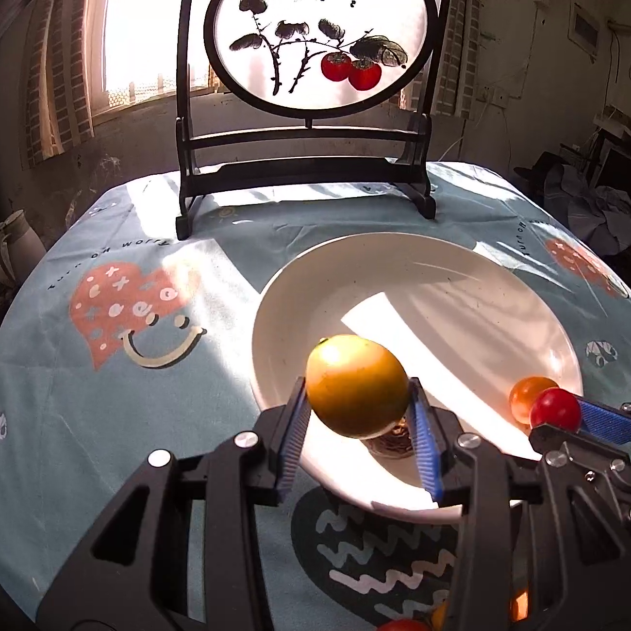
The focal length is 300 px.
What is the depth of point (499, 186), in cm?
53.9
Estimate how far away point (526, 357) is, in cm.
22.8
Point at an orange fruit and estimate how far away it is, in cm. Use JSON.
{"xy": [525, 393], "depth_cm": 17.0}
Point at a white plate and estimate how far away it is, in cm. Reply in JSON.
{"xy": [463, 325], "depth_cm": 25.0}
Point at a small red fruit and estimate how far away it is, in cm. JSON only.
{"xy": [336, 64], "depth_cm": 28.9}
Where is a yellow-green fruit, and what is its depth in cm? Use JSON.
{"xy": [355, 382], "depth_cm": 10.0}
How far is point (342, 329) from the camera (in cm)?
23.1
